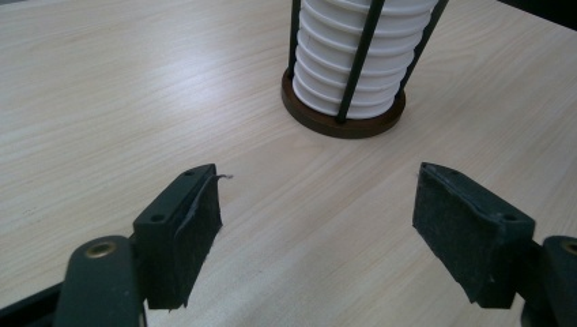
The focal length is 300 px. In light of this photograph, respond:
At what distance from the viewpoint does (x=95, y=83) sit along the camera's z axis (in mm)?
248

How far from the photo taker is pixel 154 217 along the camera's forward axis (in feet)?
0.22

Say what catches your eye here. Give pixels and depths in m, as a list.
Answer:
- ribbed cup rims [350,55]: 0.186 m

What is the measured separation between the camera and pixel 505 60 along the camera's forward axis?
13.02 inches

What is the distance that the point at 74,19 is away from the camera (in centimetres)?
31.3

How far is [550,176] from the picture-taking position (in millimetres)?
222

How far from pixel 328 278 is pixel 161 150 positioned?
5.55 inches

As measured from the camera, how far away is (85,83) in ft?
0.81

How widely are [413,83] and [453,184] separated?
23.2 cm

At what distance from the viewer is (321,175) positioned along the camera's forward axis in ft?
0.68

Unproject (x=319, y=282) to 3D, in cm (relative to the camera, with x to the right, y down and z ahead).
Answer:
(1.6, 6.4, 15.9)

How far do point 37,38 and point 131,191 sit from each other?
0.22m

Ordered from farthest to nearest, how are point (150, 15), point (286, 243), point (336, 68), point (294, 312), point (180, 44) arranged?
point (150, 15)
point (180, 44)
point (336, 68)
point (286, 243)
point (294, 312)

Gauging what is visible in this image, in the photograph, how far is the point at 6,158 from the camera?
0.635 ft

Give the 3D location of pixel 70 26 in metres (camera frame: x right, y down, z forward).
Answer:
(-0.227, -0.142, 0.303)

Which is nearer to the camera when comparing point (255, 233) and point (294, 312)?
point (294, 312)

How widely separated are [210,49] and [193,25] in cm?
5.5

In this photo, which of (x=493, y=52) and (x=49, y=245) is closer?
(x=49, y=245)
